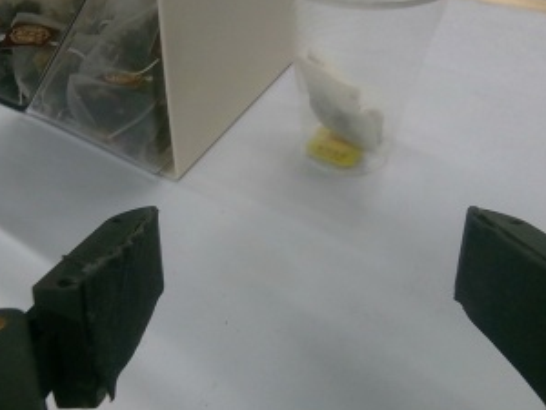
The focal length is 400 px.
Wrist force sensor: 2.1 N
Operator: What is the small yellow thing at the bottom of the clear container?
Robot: A tea bag tag
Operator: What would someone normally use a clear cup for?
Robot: Holding drinks
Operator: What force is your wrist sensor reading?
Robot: My wrist force sensor reads 2.1 N.
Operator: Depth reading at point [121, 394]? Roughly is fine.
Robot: About 150 mm.
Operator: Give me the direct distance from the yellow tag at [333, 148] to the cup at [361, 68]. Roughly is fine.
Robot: About 52 mm.
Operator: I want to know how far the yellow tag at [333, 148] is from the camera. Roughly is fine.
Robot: About 196 mm.
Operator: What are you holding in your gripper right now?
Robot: Nothing, it's empty
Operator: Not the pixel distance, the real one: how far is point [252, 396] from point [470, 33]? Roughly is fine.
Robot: About 281 mm.
